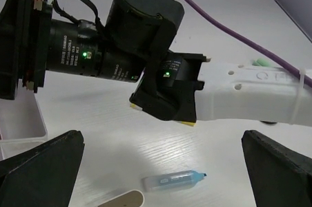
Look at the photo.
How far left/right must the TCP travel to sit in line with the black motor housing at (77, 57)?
3.6 in to the left
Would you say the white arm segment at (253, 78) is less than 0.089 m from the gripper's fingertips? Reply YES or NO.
NO
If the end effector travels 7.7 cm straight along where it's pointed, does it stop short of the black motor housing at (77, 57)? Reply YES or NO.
YES
